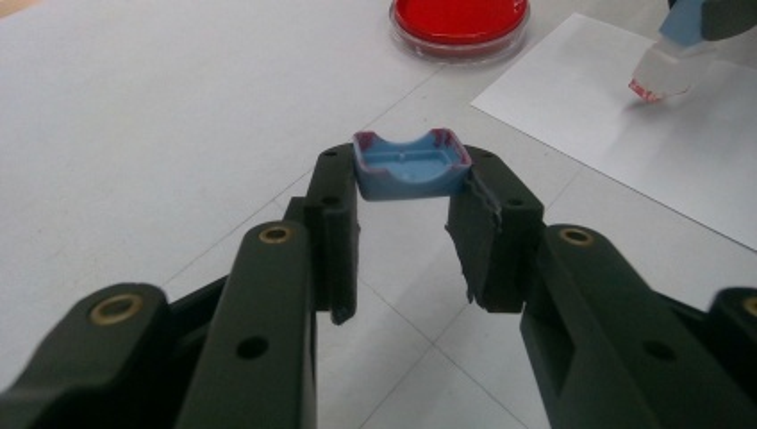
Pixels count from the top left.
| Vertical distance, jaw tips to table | 5 cm |
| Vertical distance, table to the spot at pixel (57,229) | 0 cm |
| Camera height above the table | 14 cm |
